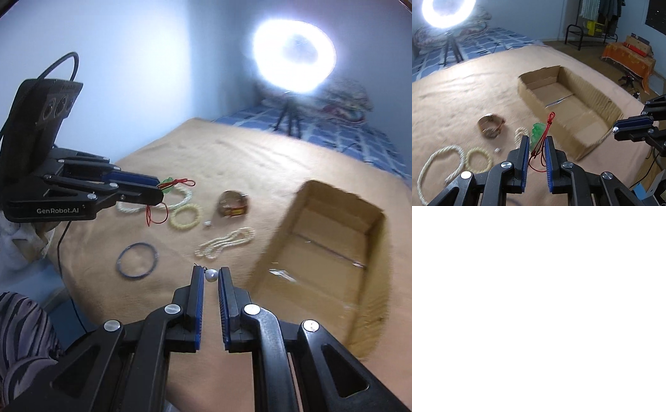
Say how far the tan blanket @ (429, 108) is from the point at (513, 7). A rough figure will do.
1.73m
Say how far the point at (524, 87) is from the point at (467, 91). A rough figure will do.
0.21m
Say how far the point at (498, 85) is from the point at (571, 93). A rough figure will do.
0.24m
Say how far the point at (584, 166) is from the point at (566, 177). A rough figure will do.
0.20m
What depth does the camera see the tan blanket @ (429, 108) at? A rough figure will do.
0.30m
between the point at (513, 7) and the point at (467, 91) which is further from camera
the point at (513, 7)
